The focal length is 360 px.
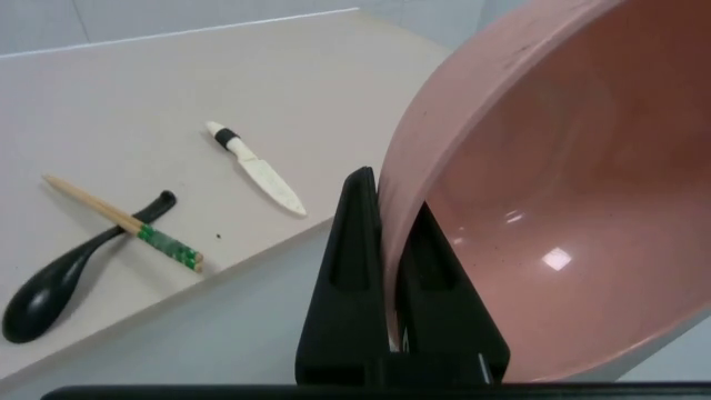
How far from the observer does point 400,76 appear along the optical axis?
696 millimetres

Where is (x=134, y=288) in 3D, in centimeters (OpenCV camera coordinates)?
(-18.6, 7.3, 29.9)

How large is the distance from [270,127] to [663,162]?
0.454m

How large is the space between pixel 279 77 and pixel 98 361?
1.655 feet

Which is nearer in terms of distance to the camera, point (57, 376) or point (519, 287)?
point (519, 287)

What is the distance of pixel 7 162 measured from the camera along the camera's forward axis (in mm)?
413

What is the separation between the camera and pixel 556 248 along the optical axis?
156 millimetres

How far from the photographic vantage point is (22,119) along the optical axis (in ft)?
1.584

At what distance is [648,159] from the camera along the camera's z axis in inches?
5.52

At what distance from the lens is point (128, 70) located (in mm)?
624

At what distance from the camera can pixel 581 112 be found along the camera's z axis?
135mm

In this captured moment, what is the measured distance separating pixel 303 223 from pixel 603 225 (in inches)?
10.63

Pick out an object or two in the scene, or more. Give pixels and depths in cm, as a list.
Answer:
- black spoon [67,282]: 27.5 cm

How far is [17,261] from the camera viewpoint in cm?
31.1

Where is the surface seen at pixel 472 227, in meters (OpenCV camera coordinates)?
(0.049, 0.011, 0.152)

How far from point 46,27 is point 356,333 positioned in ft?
2.666

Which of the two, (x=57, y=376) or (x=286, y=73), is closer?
(x=57, y=376)

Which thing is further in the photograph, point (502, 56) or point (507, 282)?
point (507, 282)
